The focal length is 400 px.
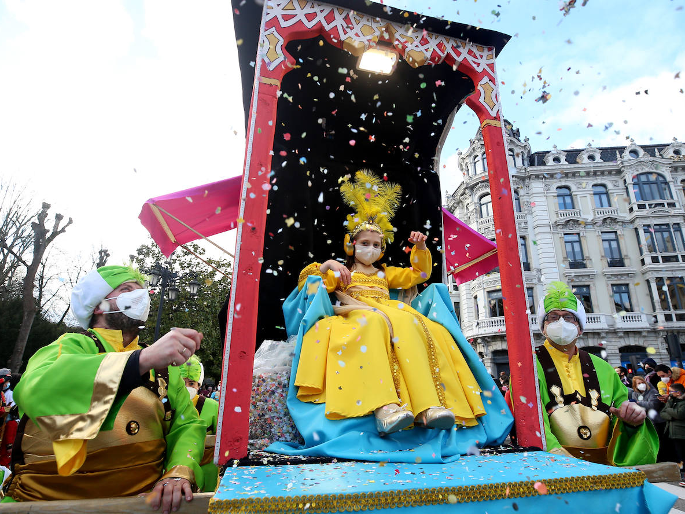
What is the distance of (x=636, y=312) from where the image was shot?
19208 millimetres

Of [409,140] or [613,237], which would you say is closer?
[409,140]

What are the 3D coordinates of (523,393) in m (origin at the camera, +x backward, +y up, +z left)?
(-2.83, -0.97, -1.29)

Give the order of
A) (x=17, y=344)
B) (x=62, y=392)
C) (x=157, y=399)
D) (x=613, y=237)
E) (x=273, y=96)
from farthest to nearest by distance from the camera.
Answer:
(x=613, y=237) → (x=17, y=344) → (x=273, y=96) → (x=157, y=399) → (x=62, y=392)

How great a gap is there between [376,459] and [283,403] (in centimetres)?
89

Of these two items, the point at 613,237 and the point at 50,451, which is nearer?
the point at 50,451

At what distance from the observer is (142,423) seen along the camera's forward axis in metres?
2.10

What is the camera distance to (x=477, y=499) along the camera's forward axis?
5.47 ft

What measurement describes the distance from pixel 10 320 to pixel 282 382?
1886 cm

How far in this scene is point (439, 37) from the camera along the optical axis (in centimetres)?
386

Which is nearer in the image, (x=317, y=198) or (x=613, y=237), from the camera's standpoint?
(x=317, y=198)

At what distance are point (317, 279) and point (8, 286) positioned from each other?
2113 cm

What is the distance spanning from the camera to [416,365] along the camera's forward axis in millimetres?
2500

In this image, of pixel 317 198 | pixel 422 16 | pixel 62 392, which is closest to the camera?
pixel 62 392

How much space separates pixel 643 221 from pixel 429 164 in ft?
69.6

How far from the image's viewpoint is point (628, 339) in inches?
745

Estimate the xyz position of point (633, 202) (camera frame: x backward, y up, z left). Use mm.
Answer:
(-20975, 2878, -15473)

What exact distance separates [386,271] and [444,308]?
2.45ft

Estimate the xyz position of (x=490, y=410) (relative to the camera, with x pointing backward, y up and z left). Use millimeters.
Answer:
(-2782, -1070, -1038)

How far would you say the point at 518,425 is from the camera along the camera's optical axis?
9.21ft

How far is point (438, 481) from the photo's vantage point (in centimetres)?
171

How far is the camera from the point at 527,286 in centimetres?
2081

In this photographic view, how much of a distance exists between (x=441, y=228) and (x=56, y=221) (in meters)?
15.4
